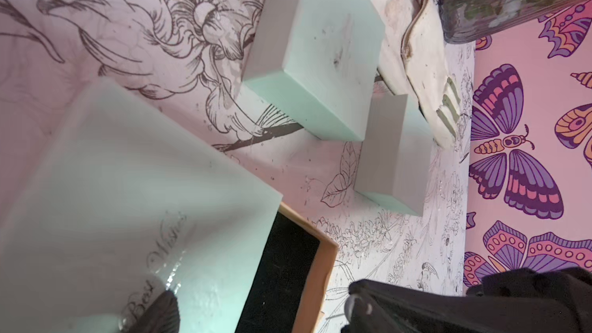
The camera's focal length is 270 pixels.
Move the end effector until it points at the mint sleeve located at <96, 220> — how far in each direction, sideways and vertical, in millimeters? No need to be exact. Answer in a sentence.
Shift it 51 mm to the left and 36 mm up.
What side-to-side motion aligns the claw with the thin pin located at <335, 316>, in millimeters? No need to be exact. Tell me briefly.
Should be 63 mm to the right.
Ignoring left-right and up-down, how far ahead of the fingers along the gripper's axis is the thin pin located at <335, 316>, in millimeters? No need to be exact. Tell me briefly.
92 mm.
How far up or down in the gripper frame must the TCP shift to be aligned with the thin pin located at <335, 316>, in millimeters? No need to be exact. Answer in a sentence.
That's 141 mm down, gripper frame.
